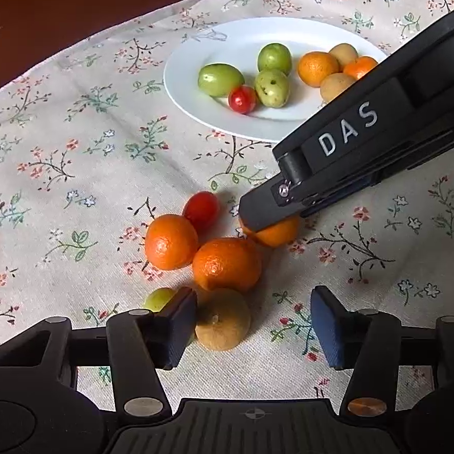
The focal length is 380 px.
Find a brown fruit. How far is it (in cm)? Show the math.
Location: (223, 319)
Edges: (218, 351), (229, 288)
Apparent size = √((229 - 218)² + (351 - 288)²) = 64 px
Real size ≈ 3.0 cm
Depth = focal length × real size / apparent size = 380 × 3.0 / 64 = 17.8 cm
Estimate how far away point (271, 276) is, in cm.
20.1
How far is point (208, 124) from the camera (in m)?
0.261
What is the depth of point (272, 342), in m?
0.176
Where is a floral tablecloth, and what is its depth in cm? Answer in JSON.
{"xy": [51, 168], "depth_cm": 25.7}
